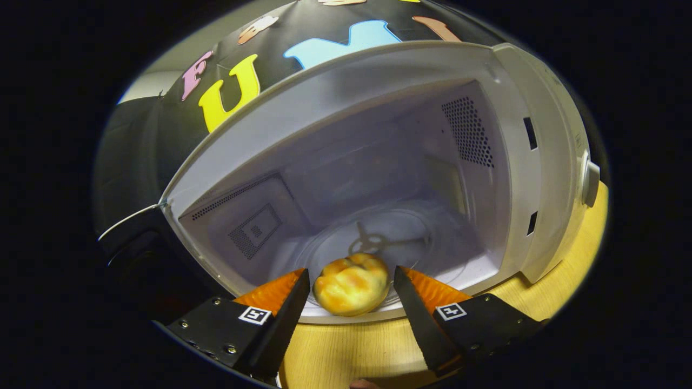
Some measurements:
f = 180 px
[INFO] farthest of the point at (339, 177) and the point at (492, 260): The point at (339, 177)
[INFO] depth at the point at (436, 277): 14 cm
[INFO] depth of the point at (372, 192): 32 cm
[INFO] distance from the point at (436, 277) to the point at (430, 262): 2 cm
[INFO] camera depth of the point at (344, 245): 25 cm
